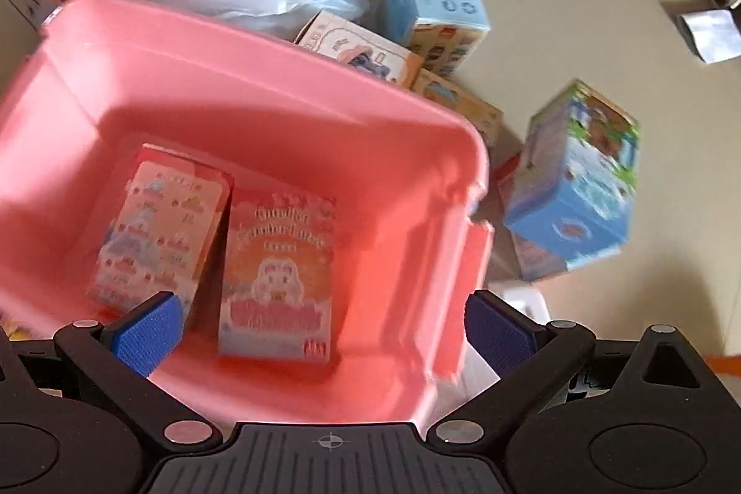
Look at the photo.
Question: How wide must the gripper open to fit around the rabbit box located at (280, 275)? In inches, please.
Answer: 2.7 in

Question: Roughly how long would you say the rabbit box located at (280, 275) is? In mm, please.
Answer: 111 mm

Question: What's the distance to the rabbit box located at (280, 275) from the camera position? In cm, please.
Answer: 28.3 cm

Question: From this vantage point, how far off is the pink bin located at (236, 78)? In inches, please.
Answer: 10.8 in

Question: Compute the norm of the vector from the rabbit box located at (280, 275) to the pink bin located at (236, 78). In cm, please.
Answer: 12.4 cm

